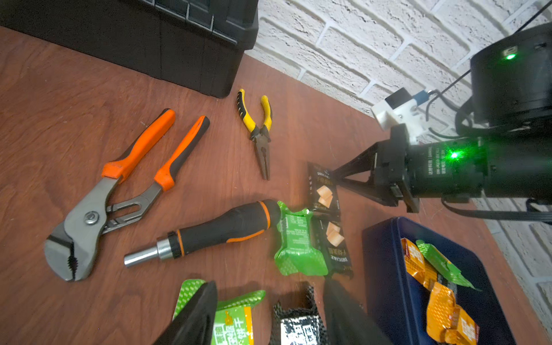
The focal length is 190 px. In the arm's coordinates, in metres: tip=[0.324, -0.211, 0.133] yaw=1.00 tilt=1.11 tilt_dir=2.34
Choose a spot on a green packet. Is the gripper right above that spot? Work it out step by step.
Green packet: pixel (233, 322)
Where the gripper would land: (219, 301)
Gap right in the image ≈ 0.010 m
Gap up in the image ≈ -0.015 m
Image right, in the arm's axes = (cos(yaw), sin(yaw)) = (cos(1.00), sin(1.00)) = (0.540, 0.841)
Image up, in the arm's axes = (-sin(yaw), cos(yaw)) = (-0.841, 0.540)
Move = gap right · image right + gap up · image up = 0.010 · (0.540, 0.841) + (-0.015) · (-0.841, 0.540) = (0.018, 0.000) m
Target = tip + move = (0.324, -0.211) + (0.018, 0.000) = (0.342, -0.211) m
Length of the move = √(0.018² + 0.000²) = 0.018 m
Lined up (within 0.02 m)? 0.018 < 0.02, so yes
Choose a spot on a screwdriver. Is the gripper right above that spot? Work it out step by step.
Screwdriver: pixel (220, 230)
Where the gripper would land: (219, 301)
Gap right in the image ≈ -0.013 m
Gap up in the image ≈ 0.054 m
Image right, in the arm's axes = (cos(yaw), sin(yaw)) = (cos(1.00), sin(1.00)) = (0.540, 0.841)
Image up, in the arm's axes = (-sin(yaw), cos(yaw)) = (-0.841, 0.540)
Move = gap right · image right + gap up · image up = -0.013 · (0.540, 0.841) + 0.054 · (-0.841, 0.540) = (-0.052, 0.018) m
Target = tip + move = (0.324, -0.211) + (-0.052, 0.018) = (0.272, -0.193) m
Length of the move = √((-0.052)² + 0.018²) = 0.055 m
Lined up (within 0.02 m)? 0.055 ≥ 0.02, so no
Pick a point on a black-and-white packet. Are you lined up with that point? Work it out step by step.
Black-and-white packet: pixel (299, 325)
Where the gripper would land: (219, 301)
Gap right in the image ≈ 0.073 m
Gap up in the image ≈ -0.018 m
Image right, in the arm's axes = (cos(yaw), sin(yaw)) = (cos(1.00), sin(1.00)) = (0.540, 0.841)
Image up, in the arm's axes = (-sin(yaw), cos(yaw)) = (-0.841, 0.540)
Move = gap right · image right + gap up · image up = 0.073 · (0.540, 0.841) + (-0.018) · (-0.841, 0.540) = (0.055, 0.052) m
Target = tip + move = (0.324, -0.211) + (0.055, 0.052) = (0.379, -0.159) m
Length of the move = √(0.055² + 0.052²) = 0.076 m
Lined up (within 0.02 m)? 0.076 ≥ 0.02, so no
